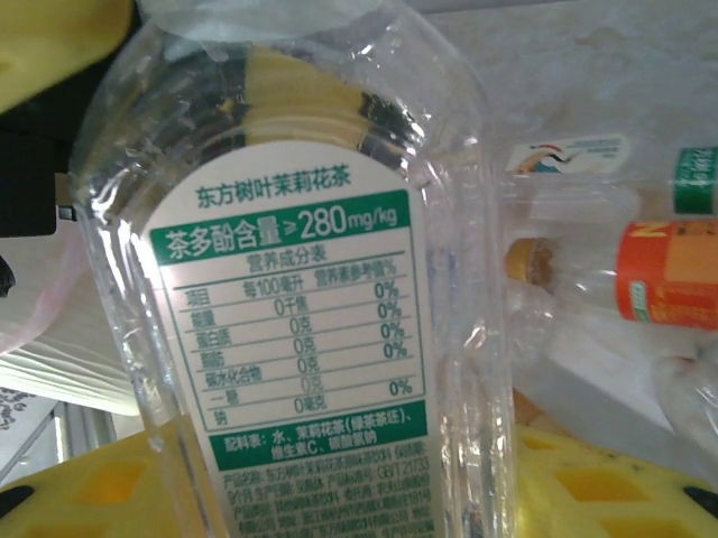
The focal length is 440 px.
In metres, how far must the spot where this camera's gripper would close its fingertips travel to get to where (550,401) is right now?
0.222

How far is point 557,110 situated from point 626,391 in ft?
0.857

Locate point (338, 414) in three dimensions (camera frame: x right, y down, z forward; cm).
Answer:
(-0.3, 2.1, 6.7)

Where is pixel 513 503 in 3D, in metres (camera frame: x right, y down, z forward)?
(0.025, 0.037, 0.071)

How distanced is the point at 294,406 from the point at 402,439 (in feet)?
0.058

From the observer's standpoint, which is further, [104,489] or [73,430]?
[73,430]

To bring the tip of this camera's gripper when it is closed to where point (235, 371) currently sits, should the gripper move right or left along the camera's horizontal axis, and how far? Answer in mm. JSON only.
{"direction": "left", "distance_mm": 18}

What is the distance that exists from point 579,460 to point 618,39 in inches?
17.86

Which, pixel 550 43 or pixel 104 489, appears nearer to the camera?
pixel 104 489

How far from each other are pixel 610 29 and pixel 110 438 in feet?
2.315

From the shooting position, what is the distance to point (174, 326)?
0.061 meters

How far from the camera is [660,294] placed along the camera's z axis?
0.739ft

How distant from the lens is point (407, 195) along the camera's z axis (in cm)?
5.8

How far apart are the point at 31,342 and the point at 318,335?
0.439 metres

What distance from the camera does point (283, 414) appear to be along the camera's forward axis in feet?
0.215

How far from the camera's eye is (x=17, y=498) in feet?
0.199

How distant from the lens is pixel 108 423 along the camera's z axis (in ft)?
1.841

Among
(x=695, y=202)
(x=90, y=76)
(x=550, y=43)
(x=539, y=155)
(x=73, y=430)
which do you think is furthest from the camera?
(x=73, y=430)

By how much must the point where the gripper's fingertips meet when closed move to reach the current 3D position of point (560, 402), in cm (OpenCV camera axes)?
(12.4, 4.5, 17.8)

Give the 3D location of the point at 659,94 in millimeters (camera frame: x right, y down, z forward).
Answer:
(236, -141, 343)

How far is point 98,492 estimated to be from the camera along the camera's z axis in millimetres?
66

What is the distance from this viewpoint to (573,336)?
0.287 metres

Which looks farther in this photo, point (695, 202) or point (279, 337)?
point (695, 202)

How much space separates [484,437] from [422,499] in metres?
0.015

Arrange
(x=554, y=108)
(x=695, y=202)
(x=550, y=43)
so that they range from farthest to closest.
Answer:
1. (x=550, y=43)
2. (x=554, y=108)
3. (x=695, y=202)

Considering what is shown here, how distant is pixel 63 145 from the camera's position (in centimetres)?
11.1

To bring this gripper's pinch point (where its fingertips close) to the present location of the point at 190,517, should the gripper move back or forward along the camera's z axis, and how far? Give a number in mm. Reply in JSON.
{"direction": "back", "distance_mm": 29}
